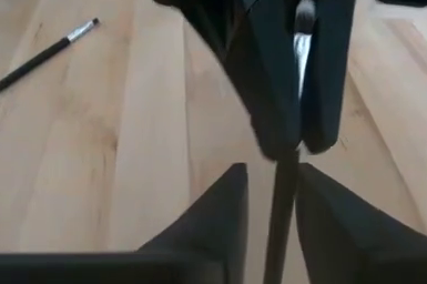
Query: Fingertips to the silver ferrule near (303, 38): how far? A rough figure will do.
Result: approx. 4cm
